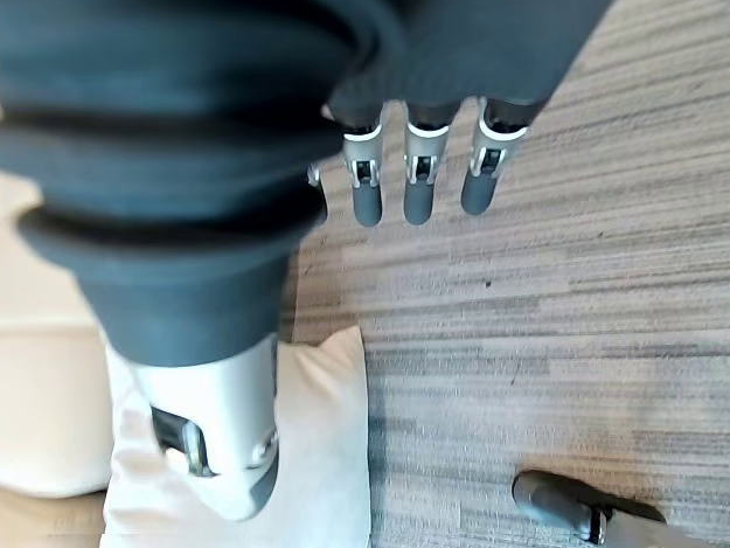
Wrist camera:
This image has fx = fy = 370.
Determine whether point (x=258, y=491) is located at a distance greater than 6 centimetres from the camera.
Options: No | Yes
Yes
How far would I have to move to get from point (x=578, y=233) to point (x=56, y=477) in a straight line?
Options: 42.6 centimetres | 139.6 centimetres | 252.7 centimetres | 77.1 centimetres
77.1 centimetres
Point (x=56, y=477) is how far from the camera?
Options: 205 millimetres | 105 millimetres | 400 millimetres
400 millimetres
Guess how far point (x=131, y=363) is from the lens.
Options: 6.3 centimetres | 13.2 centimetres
6.3 centimetres
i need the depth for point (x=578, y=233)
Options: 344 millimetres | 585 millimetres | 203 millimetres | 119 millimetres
585 millimetres
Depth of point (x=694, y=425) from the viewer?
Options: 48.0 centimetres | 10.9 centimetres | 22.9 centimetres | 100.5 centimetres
48.0 centimetres
